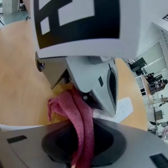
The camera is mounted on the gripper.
In terms of depth, which comes first from the camera: the spot at (42, 96) or the spot at (141, 102)? -> The spot at (42, 96) is closer to the camera.
how far away is the spot at (128, 61) from the camera in this shot -> I'd estimate 347.4 centimetres.
what is distance of the spot at (134, 108) to the camera -> It's about 24.5 centimetres away.
Does the camera see the spot at (48, 85) at a greater distance than the spot at (137, 116)? Reply YES or NO. -> NO.
is the spot at (35, 121) further away than 6 centimetres from cam
Reply YES or NO. -> YES.
Measure the spot at (141, 102) to the spot at (137, 116), straight line. -> Close to 12.4 centimetres.
Can you measure the spot at (134, 108) to the spot at (35, 121)? -> 36.3 centimetres
